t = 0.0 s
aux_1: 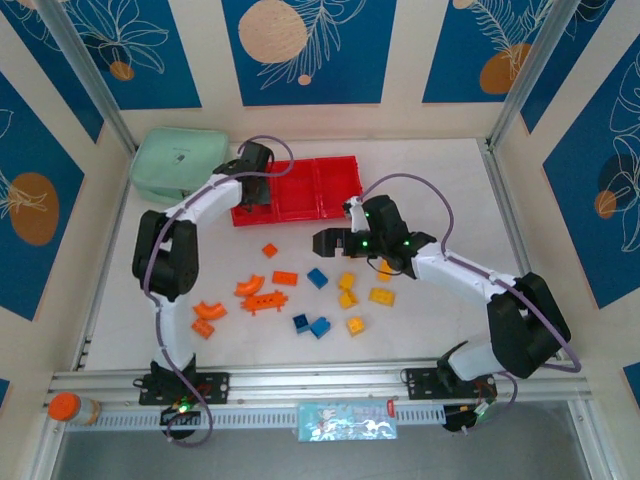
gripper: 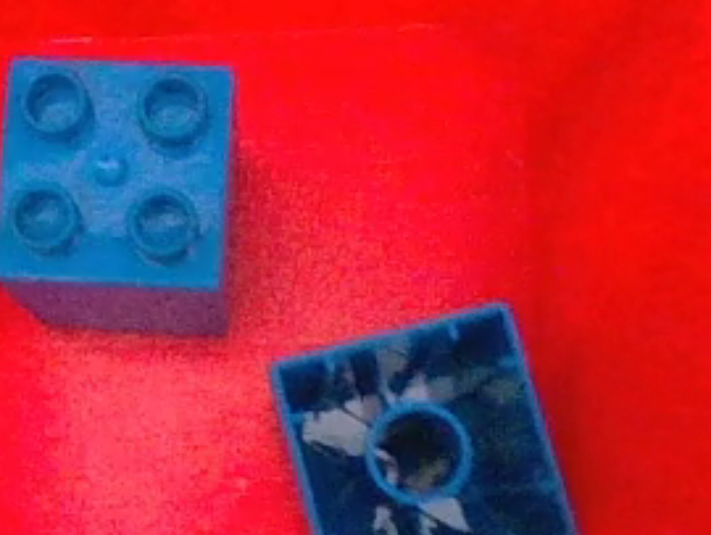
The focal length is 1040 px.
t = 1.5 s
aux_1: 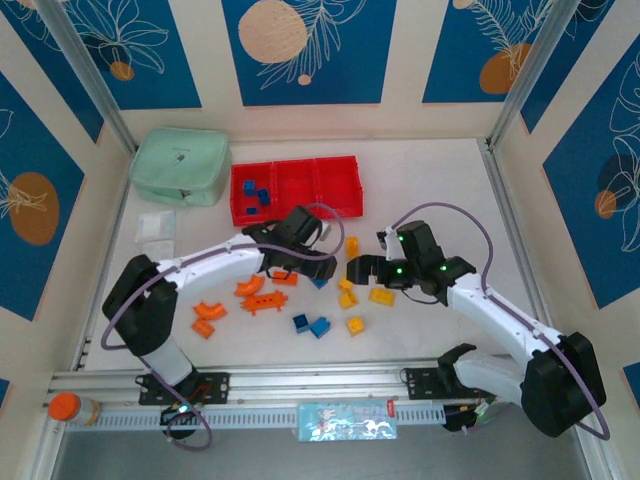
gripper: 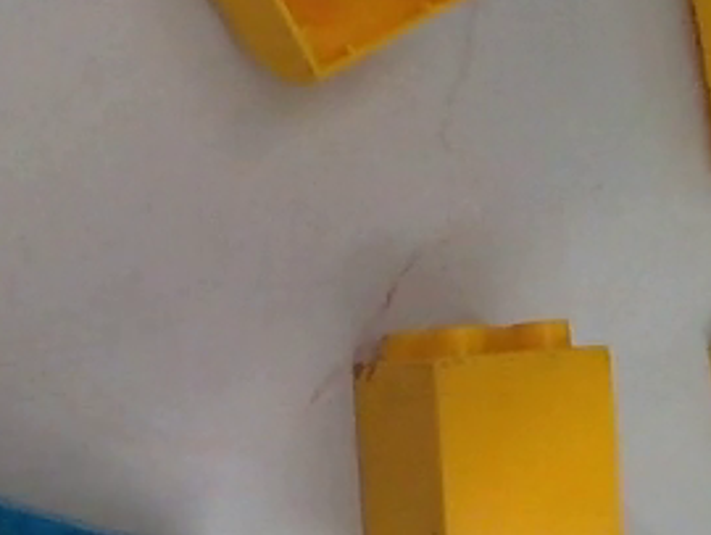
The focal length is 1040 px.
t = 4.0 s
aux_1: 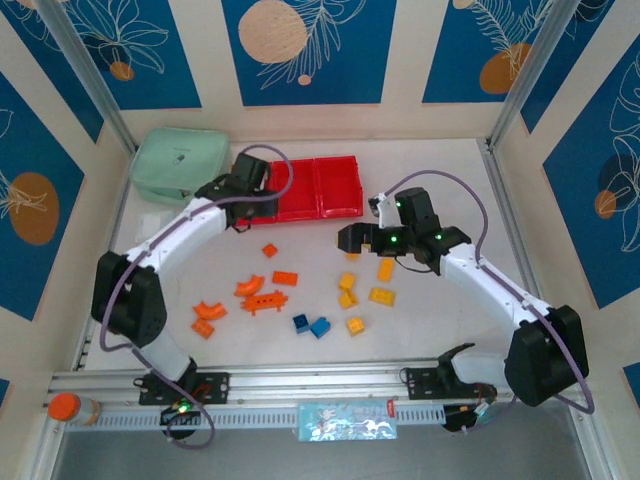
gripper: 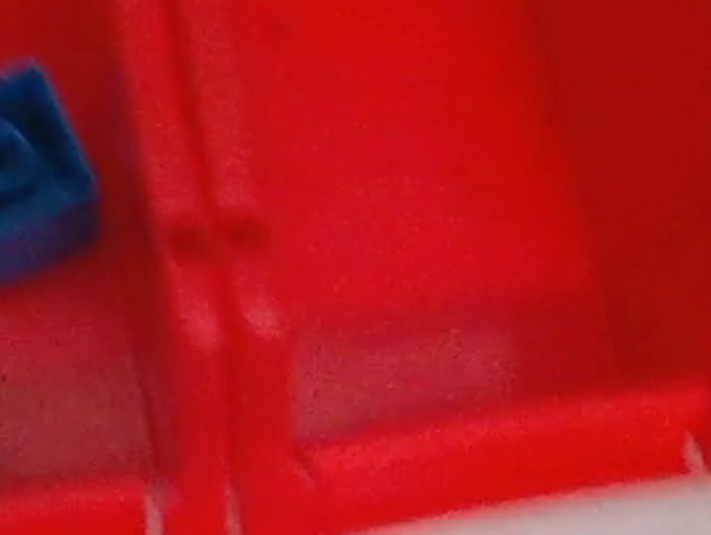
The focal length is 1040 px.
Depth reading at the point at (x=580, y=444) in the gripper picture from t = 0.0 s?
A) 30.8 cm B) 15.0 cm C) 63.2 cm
B

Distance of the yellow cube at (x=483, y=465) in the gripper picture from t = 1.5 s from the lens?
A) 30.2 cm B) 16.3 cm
B

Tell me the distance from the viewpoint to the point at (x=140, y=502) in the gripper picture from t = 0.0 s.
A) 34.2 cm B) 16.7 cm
B

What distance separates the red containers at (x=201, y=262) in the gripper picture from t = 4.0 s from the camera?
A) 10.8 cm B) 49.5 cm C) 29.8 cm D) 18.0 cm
D

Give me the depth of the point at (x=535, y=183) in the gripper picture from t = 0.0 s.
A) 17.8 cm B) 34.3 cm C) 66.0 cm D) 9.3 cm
A

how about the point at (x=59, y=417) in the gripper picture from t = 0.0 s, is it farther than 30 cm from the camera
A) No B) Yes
A

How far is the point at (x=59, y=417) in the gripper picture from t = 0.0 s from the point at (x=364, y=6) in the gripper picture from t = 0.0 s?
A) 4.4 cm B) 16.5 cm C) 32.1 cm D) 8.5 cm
D

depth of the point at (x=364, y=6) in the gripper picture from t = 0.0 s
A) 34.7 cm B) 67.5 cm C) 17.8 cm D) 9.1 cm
C

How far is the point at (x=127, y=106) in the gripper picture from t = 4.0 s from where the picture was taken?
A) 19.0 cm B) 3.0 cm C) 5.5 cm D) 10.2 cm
A

